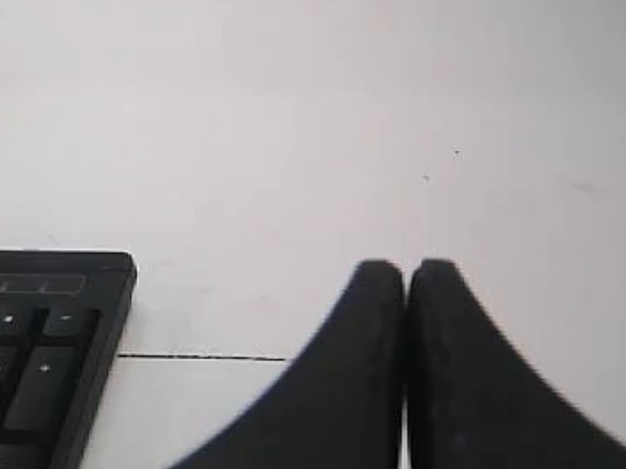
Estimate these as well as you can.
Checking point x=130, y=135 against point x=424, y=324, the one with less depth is point x=424, y=324.
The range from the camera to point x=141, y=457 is 0.316 m.
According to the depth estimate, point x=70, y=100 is 0.488 m from the camera.
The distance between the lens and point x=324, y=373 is 0.087 m.
